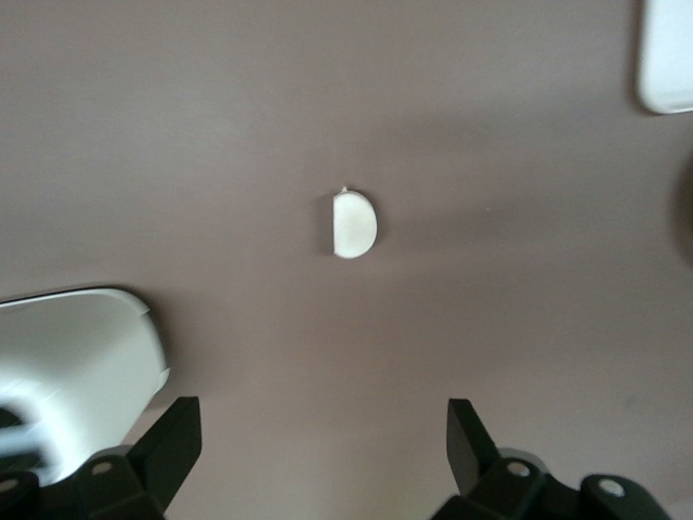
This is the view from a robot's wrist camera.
Operator: how far is it the spot at pixel (146, 26) to the spot at pixel (257, 182)
Answer in centimetres.
Robot: A string stretched from the spot at pixel (146, 26) to the spot at pixel (257, 182) would measure 16.6cm.
Operator: how far is it the spot at pixel (512, 90) to the spot at pixel (580, 121)
Answer in centimetres.
Robot: A string stretched from the spot at pixel (512, 90) to the spot at pixel (580, 121) would measure 7.8cm.
Operator: how far is it the spot at pixel (452, 415) to the spot at pixel (495, 480)
Answer in centimetres.
Robot: A string stretched from the spot at pixel (452, 415) to the spot at pixel (495, 480) would measure 4.2cm.
Operator: camera-to-spot at pixel (257, 182) minus camera-to-spot at pixel (495, 480)? Answer in centimetres.
Robot: The additional distance from the camera to the spot at pixel (257, 182), beyond the spot at pixel (495, 480), is 31.7cm.
Operator: Depth reading at the spot at pixel (512, 90)? Answer in centimetres.
Robot: The picture puts the spot at pixel (512, 90) at a depth of 40.3cm.
Operator: Depth order question: does the spot at pixel (452, 415) come after the spot at pixel (146, 26) going away from the camera? True or false?
Robot: False.
Operator: what is distance of the spot at pixel (432, 180) to the camera
Answer in centimetres.
Robot: Seen from the camera, the spot at pixel (432, 180) lies at a depth of 42.6cm.
Operator: For this image, determine the depth of the spot at pixel (580, 121). Answer in centimetres.
Robot: In camera coordinates, the spot at pixel (580, 121) has a depth of 41.5cm.
